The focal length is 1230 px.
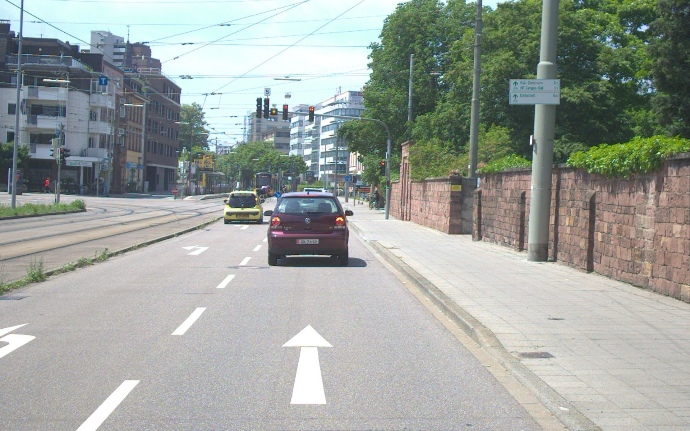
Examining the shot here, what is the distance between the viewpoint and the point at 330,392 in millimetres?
9208

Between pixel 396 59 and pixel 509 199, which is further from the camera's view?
pixel 396 59

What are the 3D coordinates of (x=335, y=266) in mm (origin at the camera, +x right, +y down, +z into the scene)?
(-130, 1040, 23383)

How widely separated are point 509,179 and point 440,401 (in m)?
24.6

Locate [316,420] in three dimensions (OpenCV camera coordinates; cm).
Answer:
(-18, 137, 813)

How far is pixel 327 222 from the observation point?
77.8ft

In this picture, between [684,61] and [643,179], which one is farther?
[684,61]

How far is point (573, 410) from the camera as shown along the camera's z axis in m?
8.49

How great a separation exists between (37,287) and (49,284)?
0.36m

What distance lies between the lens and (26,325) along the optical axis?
13389mm

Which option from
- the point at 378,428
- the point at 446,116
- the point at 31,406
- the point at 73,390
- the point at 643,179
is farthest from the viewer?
the point at 446,116

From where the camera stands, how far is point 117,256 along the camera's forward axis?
1016 inches

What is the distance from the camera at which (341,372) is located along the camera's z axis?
10.3 metres

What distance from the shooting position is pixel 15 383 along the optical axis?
959 centimetres

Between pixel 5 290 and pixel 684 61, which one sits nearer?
pixel 5 290

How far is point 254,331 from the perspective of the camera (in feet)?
42.5

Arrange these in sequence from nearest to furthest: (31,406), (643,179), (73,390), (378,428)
(378,428)
(31,406)
(73,390)
(643,179)

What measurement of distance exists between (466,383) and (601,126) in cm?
5470

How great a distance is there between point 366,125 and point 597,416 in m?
69.5

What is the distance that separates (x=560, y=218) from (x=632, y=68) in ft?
168

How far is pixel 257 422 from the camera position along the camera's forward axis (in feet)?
26.5

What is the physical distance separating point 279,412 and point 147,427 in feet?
3.33

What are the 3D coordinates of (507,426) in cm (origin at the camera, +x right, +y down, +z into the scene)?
(108, 141, 810)
